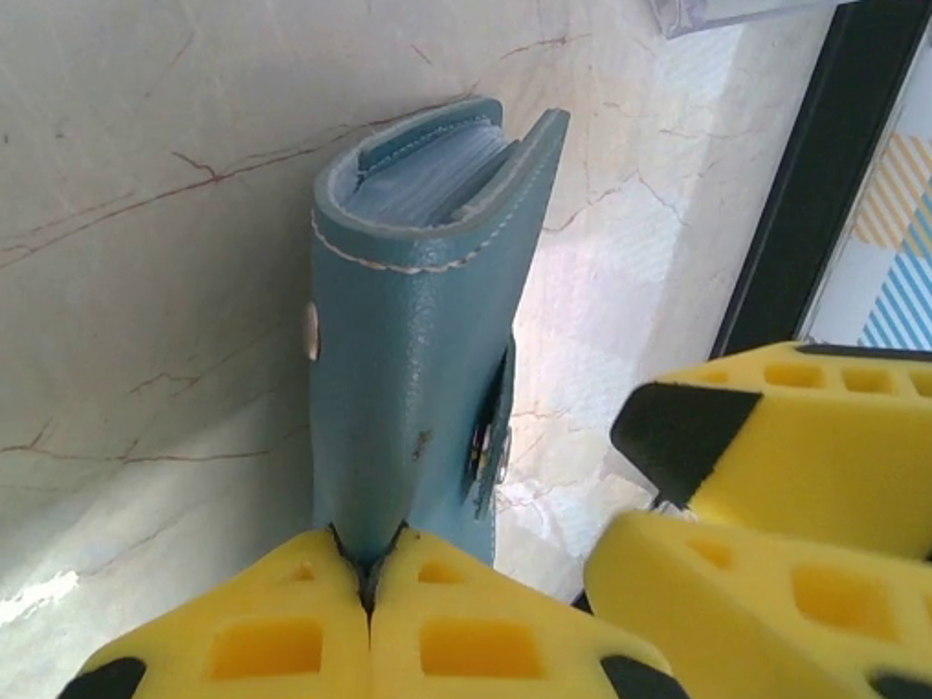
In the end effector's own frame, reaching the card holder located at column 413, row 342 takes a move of 0cm to the right, 4cm up and 0cm back.
